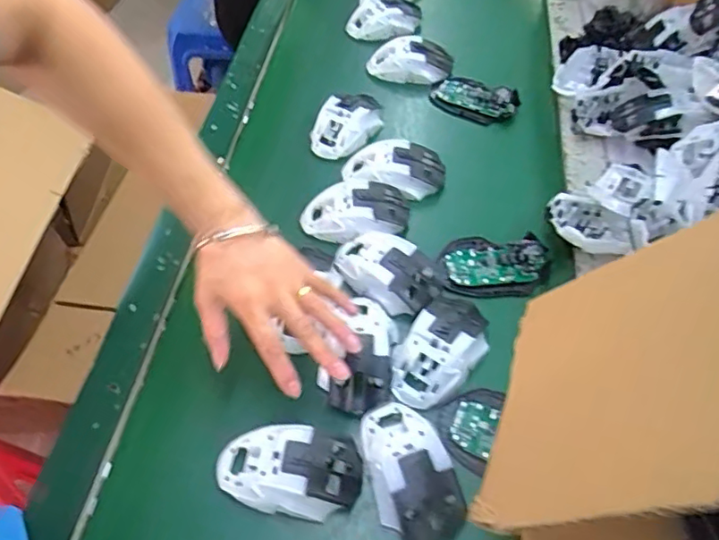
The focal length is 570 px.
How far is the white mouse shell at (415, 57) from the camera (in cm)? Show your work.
Edge pixels: (368, 59), (453, 64)
True size ≈ 11.9 cm
Size in pixels = sqrt((453 - 368)^2 + (64 - 59)^2) = 85 px
Distance = focal length * true size / size in pixels = 570 * 11.9 / 85 = 79.8 cm
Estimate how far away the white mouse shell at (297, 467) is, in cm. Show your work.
Edge pixels: (218, 456), (362, 483)
True size ≈ 11.9 cm
Size in pixels = sqrt((362 - 218)^2 + (483 - 456)^2) = 147 px
Distance = focal length * true size / size in pixels = 570 * 11.9 / 147 = 46.1 cm
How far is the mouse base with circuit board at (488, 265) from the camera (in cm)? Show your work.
Edge pixels: (441, 270), (551, 262)
True size ≈ 11.3 cm
Size in pixels = sqrt((551 - 441)^2 + (270 - 262)^2) = 110 px
Distance = focal length * true size / size in pixels = 570 * 11.3 / 110 = 58.6 cm
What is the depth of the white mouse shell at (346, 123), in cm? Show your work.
Edge pixels: (312, 127), (383, 127)
True size ≈ 8.9 cm
Size in pixels = 383 - 312 = 71 px
Distance = focal length * true size / size in pixels = 570 * 8.9 / 71 = 71.5 cm
